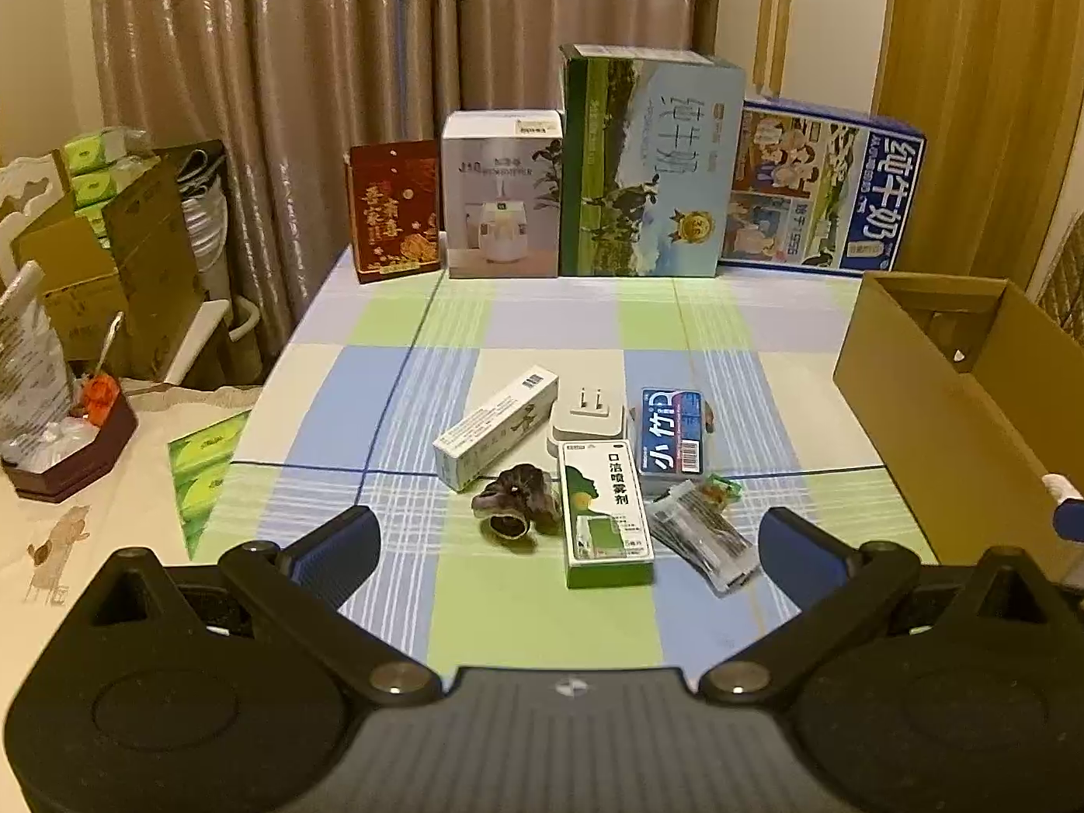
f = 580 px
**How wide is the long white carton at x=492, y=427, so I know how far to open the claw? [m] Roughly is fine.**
It's about 0.04 m across.

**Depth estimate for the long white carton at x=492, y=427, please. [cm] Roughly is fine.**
The camera is 43 cm from the long white carton at x=492, y=427.

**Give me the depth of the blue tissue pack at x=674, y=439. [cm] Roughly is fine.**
It's roughly 44 cm from the lens.

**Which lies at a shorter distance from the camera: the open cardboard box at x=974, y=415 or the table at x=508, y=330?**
The open cardboard box is nearer the lens.

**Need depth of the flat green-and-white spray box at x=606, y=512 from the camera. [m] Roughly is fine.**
The camera is 0.38 m from the flat green-and-white spray box at x=606, y=512.

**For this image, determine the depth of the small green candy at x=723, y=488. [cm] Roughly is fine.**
Somewhere near 43 cm.

